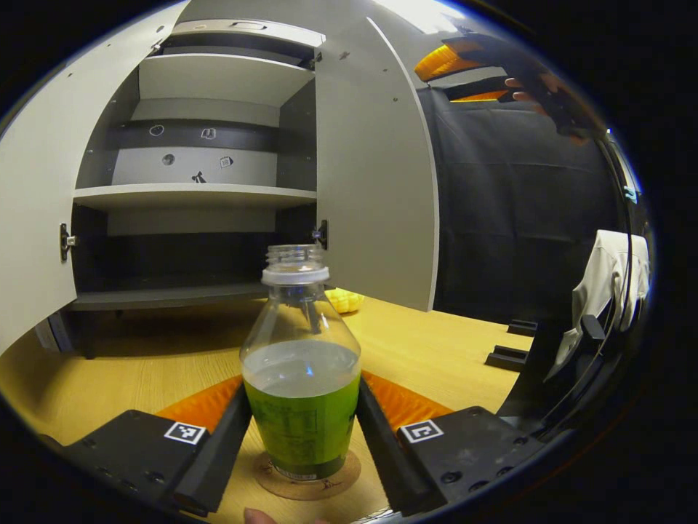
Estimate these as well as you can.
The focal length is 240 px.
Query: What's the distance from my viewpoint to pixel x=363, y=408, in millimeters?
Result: Looks like 101 mm.
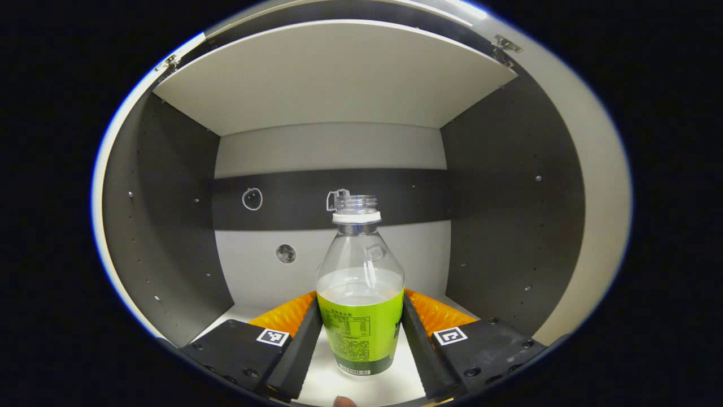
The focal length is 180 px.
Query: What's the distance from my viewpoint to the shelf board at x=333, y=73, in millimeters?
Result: Looks like 175 mm.
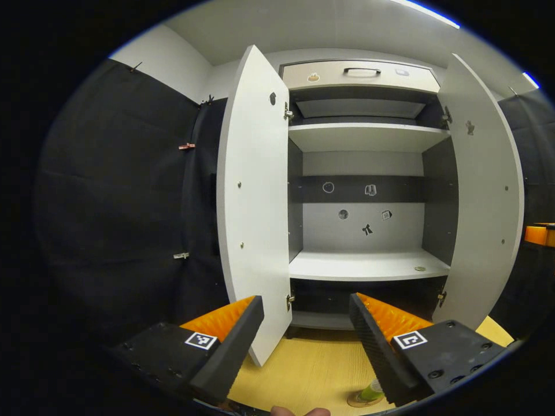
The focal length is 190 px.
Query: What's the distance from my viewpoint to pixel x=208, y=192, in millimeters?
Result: Looks like 1032 mm.
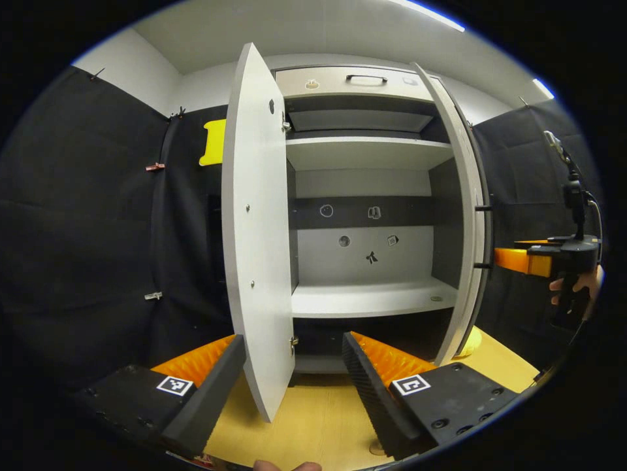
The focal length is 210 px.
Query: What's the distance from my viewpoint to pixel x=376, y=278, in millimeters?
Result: Looks like 718 mm.
